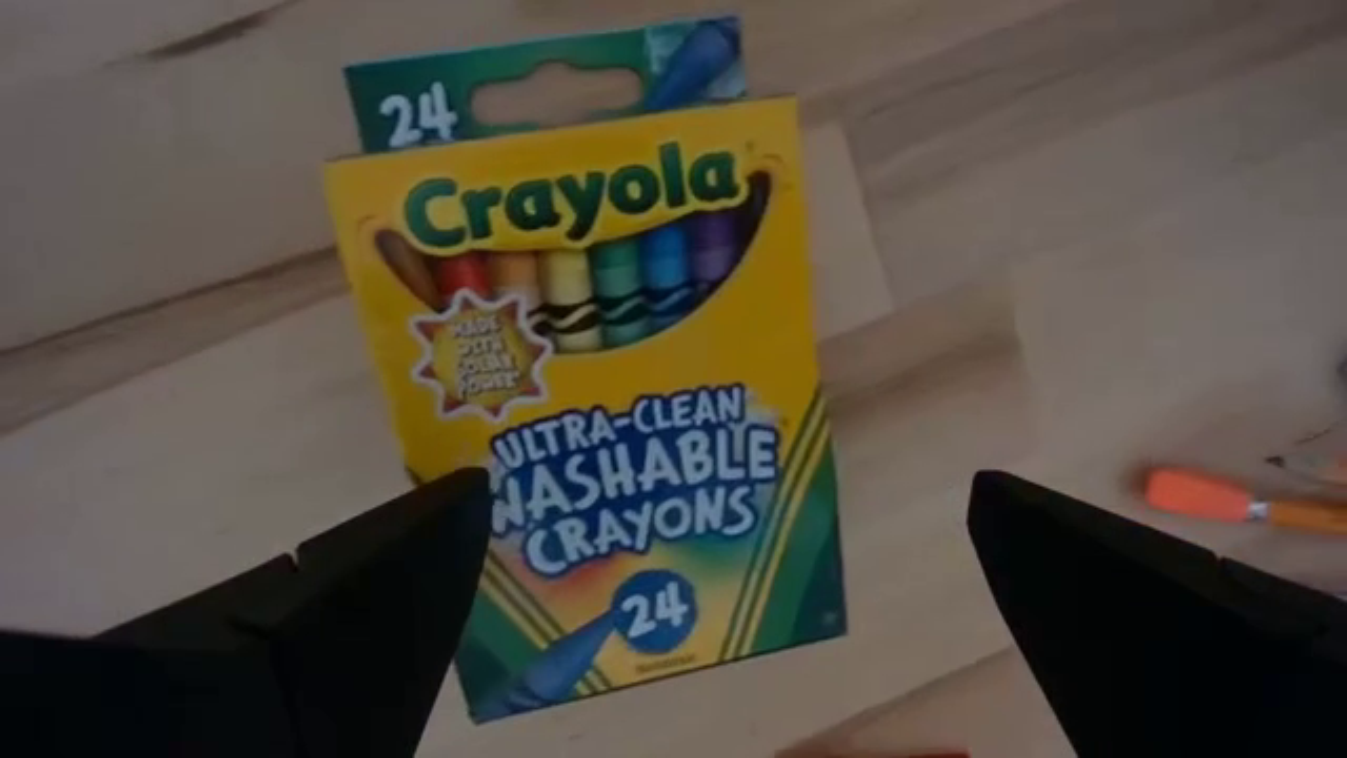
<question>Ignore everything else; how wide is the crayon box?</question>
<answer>6.6 cm</answer>
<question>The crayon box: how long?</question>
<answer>11.0 cm</answer>
